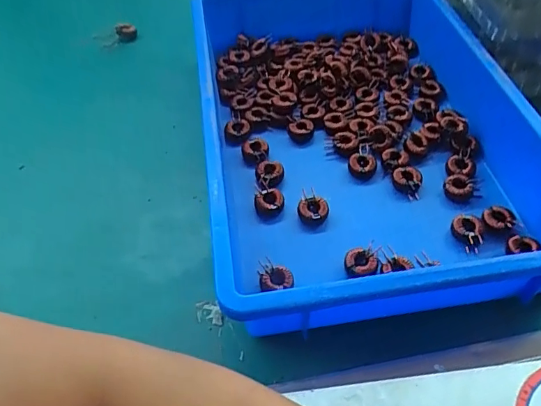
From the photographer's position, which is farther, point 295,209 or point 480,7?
point 480,7

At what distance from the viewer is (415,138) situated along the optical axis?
49.1 cm

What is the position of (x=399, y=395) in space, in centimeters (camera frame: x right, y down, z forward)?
(8.3, 12.4, 30.5)

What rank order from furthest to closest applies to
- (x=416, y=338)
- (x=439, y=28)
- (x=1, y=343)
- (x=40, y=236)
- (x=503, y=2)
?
(x=40, y=236)
(x=439, y=28)
(x=503, y=2)
(x=416, y=338)
(x=1, y=343)

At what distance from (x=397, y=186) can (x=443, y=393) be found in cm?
20.9

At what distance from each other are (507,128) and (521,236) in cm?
10.1

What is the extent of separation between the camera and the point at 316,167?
484 mm

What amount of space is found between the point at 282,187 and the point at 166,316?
159 millimetres

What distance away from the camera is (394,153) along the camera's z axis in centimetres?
48.0

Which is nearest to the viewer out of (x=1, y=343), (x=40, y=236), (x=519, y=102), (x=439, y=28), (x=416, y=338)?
(x=1, y=343)

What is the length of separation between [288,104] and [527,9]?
271 mm

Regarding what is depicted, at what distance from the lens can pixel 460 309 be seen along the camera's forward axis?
378mm

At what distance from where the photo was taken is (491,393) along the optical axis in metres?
0.304

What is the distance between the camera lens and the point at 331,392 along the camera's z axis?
1.010 feet

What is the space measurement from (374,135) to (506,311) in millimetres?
206

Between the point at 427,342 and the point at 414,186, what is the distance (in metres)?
0.154

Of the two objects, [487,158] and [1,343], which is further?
[487,158]

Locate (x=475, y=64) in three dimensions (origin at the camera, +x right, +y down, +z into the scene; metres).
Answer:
(0.201, -0.135, 0.464)

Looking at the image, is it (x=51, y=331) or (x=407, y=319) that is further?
(x=407, y=319)

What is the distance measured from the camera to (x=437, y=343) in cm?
36.4

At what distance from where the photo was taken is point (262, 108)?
20.69 inches

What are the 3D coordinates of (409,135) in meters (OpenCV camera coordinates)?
(0.145, -0.070, 0.496)

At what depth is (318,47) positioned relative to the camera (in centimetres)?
59.8
